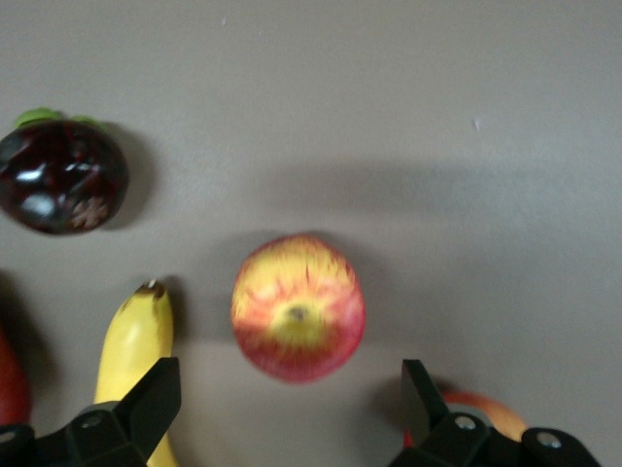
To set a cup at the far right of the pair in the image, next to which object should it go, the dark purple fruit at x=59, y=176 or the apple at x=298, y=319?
the apple
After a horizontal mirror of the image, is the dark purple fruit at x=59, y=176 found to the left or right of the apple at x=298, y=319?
right
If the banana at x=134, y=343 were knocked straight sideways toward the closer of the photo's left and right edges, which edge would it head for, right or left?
left
